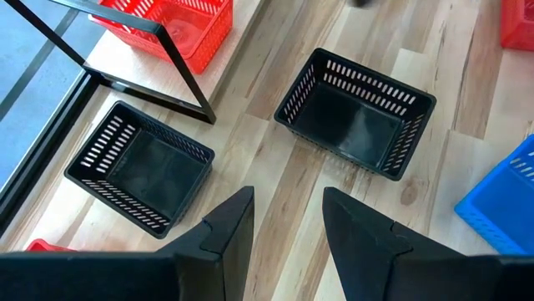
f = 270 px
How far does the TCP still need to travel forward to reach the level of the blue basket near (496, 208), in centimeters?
about 18.4 centimeters

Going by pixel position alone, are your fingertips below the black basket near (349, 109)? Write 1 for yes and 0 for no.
1

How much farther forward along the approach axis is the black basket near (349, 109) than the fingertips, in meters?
about 0.278 meters

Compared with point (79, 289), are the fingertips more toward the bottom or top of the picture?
top

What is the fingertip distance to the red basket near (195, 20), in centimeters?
about 38.5 centimeters

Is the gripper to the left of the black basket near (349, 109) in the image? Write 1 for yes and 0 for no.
1

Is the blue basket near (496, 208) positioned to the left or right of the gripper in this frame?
right

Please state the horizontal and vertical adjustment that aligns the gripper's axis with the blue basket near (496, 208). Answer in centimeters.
26.2 centimeters to the right and 11.7 centimeters down

